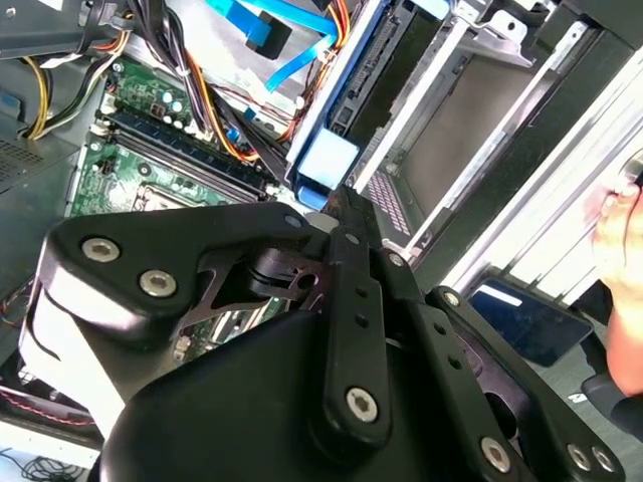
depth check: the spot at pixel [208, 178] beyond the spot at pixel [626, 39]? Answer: yes
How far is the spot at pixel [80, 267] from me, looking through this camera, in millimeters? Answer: 68 mm
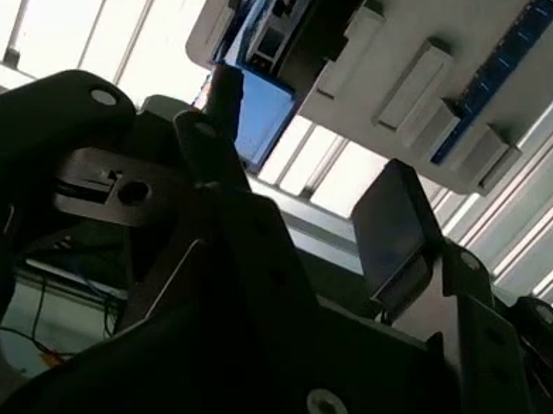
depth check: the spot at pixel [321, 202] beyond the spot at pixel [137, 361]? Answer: yes
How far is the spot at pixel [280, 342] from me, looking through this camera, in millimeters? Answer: 74 mm
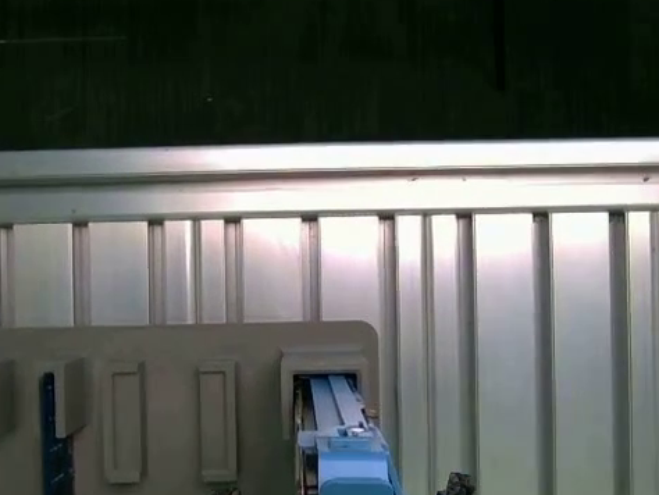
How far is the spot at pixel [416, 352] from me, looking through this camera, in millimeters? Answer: 283 mm
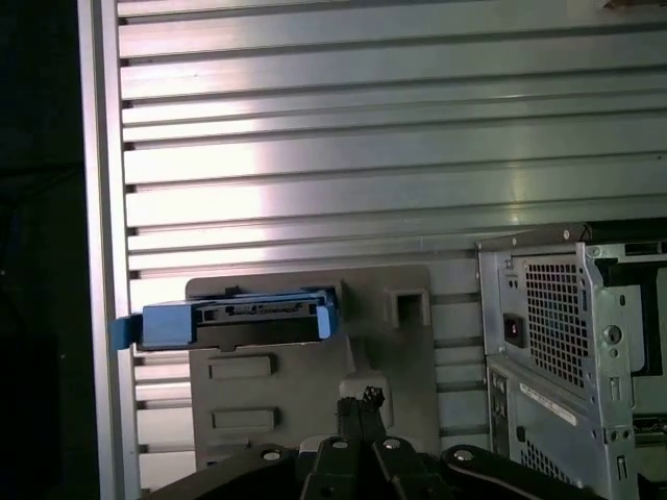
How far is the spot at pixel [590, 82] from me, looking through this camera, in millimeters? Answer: 373 mm
